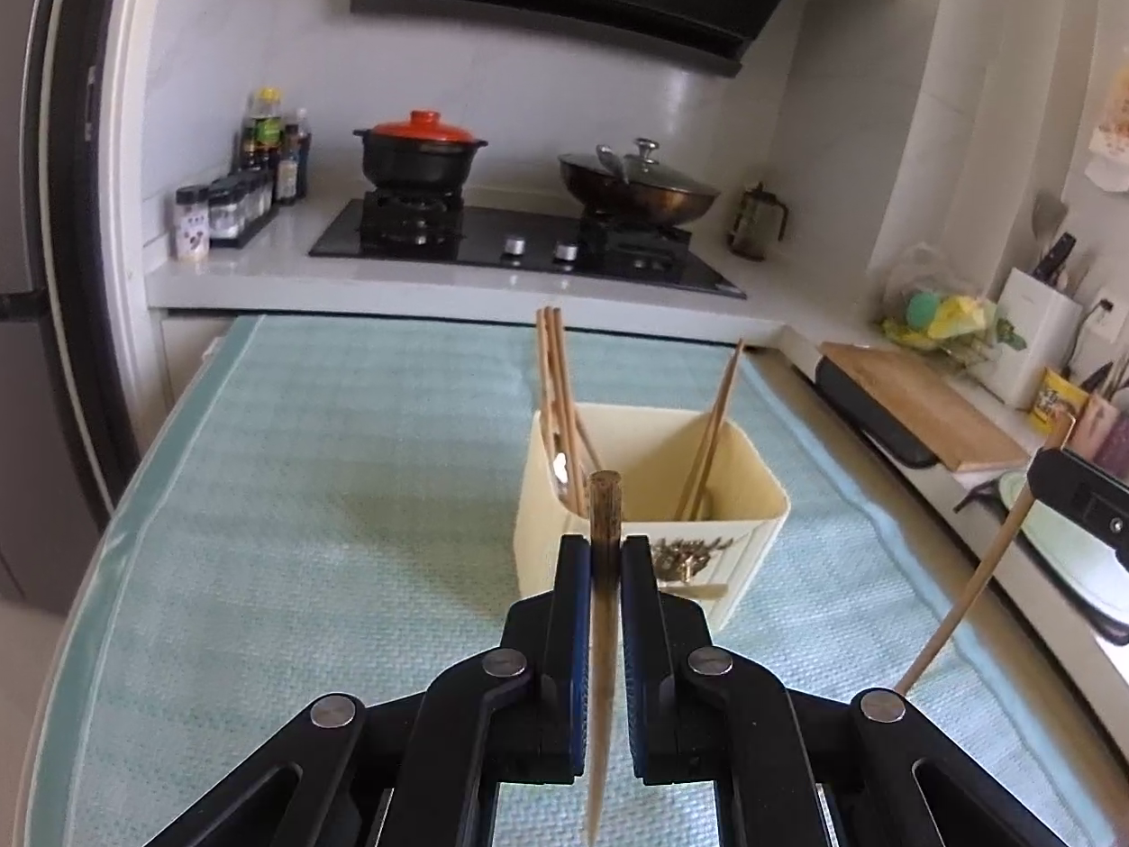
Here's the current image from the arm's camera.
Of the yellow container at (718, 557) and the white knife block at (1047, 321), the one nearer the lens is the yellow container.
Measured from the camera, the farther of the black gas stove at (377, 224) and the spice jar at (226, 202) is the black gas stove.
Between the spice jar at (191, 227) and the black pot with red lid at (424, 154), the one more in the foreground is the spice jar.
